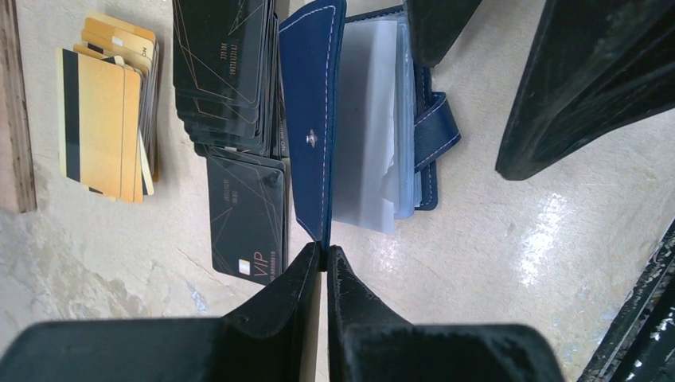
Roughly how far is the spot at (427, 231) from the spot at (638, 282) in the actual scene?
4.1 inches.
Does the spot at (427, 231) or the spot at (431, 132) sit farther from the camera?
The spot at (427, 231).
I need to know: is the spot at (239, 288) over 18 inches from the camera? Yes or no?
No.
